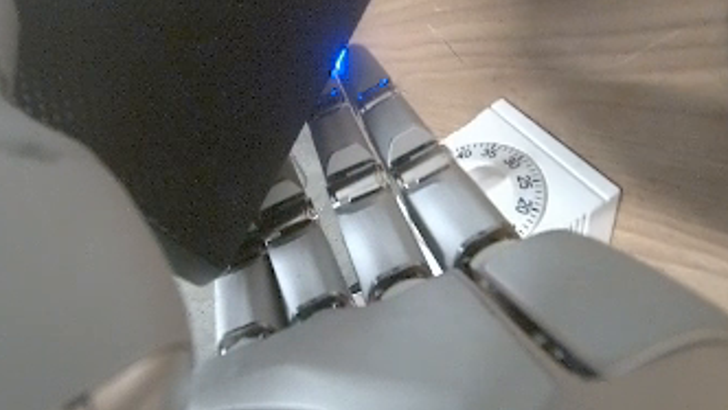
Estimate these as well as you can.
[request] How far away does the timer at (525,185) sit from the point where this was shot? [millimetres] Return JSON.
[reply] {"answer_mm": 231}
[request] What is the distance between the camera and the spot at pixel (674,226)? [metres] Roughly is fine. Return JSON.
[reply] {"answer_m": 0.22}
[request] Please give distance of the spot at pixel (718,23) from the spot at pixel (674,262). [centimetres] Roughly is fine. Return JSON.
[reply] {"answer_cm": 11}
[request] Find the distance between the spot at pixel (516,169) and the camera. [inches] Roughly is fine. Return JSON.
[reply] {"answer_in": 9}
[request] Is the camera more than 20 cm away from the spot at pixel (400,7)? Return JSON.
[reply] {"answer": true}
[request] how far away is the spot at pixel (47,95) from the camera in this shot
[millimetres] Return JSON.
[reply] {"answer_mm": 79}
